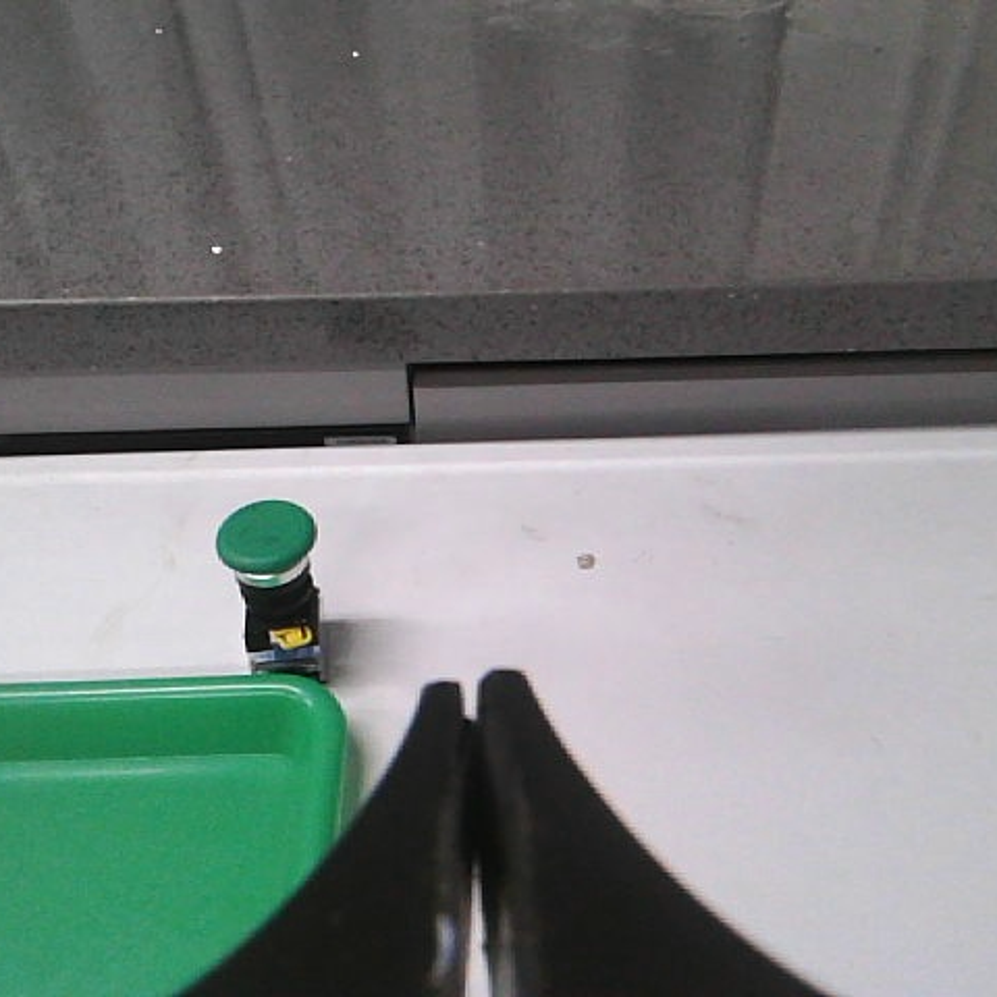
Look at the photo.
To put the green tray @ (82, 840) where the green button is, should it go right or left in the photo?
right

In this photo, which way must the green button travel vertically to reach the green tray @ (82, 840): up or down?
down

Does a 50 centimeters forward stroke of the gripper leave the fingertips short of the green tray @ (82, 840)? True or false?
false

